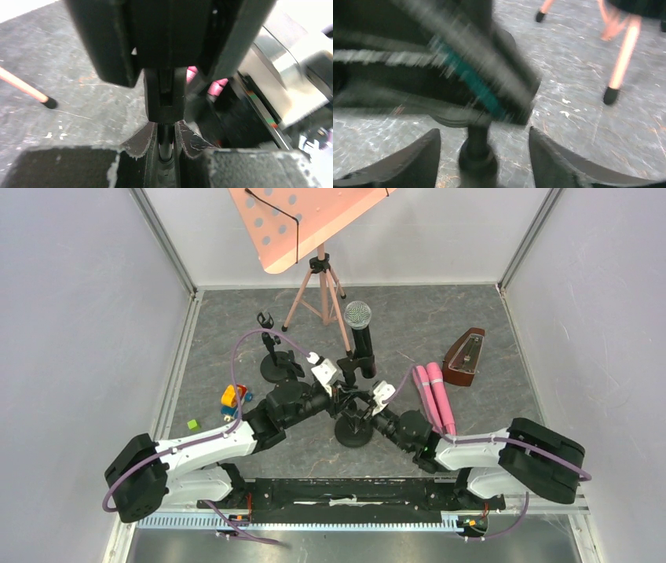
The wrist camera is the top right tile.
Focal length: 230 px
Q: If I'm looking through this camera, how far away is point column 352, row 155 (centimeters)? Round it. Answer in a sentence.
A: Point column 352, row 155 is at a depth of 29 cm.
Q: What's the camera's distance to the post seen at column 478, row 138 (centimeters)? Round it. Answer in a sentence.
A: The distance between the lens and the post seen at column 478, row 138 is 11 cm.
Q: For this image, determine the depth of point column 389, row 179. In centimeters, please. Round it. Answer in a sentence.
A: The depth of point column 389, row 179 is 7 cm.
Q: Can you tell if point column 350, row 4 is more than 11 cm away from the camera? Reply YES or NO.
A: NO
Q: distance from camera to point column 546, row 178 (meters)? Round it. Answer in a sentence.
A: Point column 546, row 178 sits 0.11 m from the camera.
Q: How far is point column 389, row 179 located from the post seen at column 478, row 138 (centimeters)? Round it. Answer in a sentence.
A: distance from point column 389, row 179 to the post seen at column 478, row 138 is roughly 5 cm
